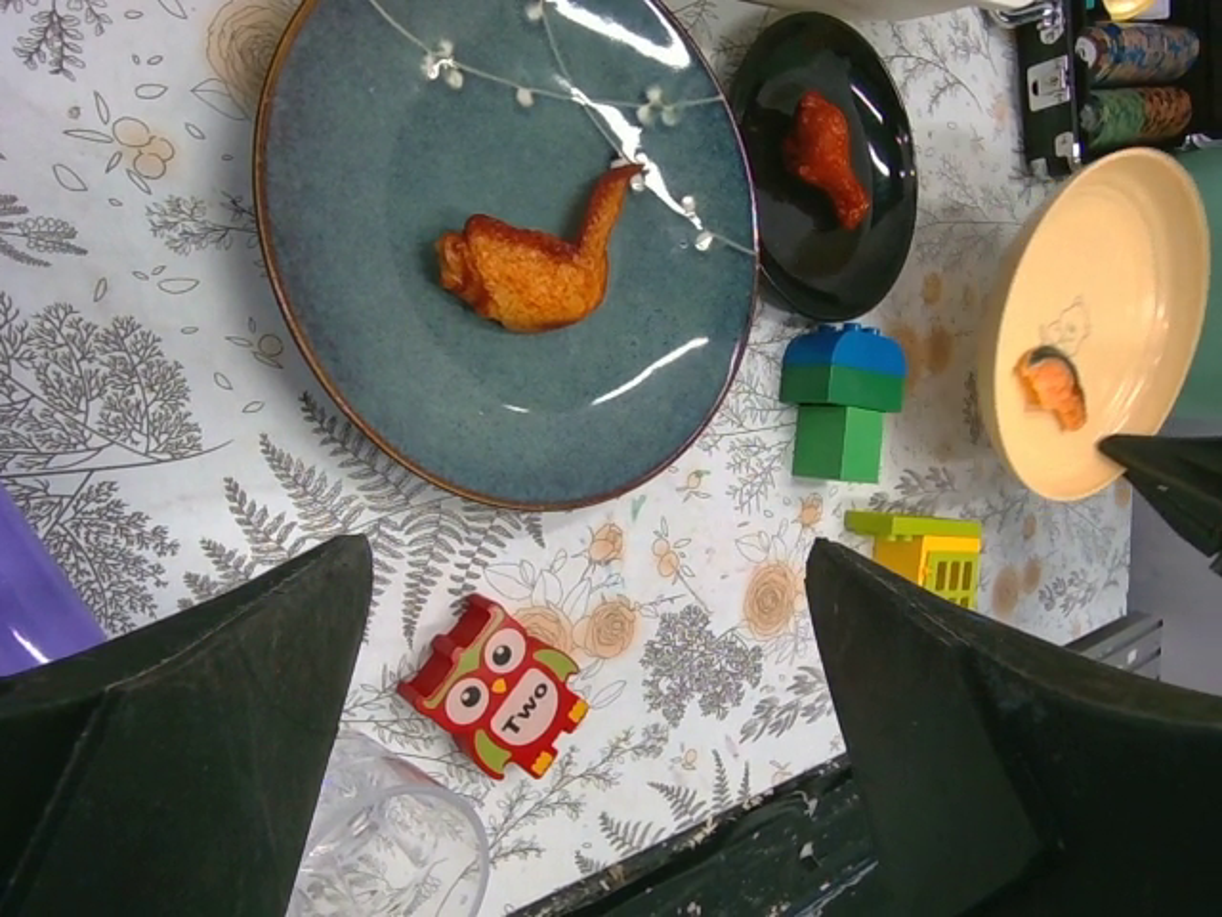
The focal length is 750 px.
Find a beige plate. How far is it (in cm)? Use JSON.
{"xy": [1104, 272], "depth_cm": 44.1}
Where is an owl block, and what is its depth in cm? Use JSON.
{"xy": [489, 686], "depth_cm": 28.5}
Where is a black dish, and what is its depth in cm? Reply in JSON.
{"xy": [833, 272], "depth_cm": 39.7}
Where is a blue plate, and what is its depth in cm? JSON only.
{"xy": [413, 115], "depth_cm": 26.0}
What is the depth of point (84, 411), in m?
0.220
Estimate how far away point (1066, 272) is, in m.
0.423
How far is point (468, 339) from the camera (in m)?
0.279
